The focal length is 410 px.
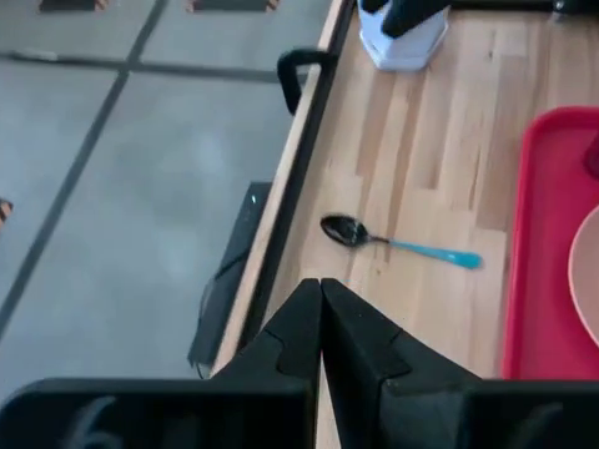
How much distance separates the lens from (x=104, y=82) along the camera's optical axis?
2.016 metres

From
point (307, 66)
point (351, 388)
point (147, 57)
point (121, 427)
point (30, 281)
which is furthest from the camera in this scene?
point (147, 57)

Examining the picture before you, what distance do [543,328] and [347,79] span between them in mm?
449

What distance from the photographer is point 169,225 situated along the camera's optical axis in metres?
1.621

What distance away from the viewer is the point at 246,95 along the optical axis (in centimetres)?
181.5

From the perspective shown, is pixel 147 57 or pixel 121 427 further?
pixel 147 57

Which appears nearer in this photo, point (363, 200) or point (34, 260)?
point (363, 200)

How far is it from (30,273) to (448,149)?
1745mm

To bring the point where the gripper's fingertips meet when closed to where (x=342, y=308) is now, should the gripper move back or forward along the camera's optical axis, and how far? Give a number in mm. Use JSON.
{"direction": "back", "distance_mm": 24}

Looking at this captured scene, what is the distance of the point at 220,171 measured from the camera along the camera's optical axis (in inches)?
66.14

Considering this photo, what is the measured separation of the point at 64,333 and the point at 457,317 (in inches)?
60.38

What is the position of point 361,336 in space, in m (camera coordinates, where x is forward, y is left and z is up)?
(0.072, -0.011, -0.020)

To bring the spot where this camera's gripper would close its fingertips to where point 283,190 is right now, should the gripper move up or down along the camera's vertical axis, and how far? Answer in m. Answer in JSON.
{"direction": "up", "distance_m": 0.069}

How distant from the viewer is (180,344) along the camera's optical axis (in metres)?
1.424

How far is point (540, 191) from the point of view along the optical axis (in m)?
0.525

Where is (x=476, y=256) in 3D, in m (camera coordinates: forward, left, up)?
(0.507, -0.219, -0.040)

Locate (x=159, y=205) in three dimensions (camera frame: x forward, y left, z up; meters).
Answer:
(1.664, 0.586, 0.081)

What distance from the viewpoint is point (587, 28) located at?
2.012 ft

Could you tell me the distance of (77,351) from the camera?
1.476 metres

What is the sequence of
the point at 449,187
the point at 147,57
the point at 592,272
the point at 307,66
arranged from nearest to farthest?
the point at 592,272 → the point at 449,187 → the point at 307,66 → the point at 147,57

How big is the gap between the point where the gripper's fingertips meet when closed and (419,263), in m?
0.435

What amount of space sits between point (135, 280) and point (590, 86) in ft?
4.891

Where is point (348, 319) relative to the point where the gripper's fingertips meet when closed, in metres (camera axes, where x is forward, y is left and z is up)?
(-0.030, -0.003, 0.001)

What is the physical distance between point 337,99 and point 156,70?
1646mm

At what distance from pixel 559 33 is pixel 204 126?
1435mm

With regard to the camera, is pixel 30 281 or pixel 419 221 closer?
pixel 419 221

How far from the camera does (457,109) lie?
0.598 metres
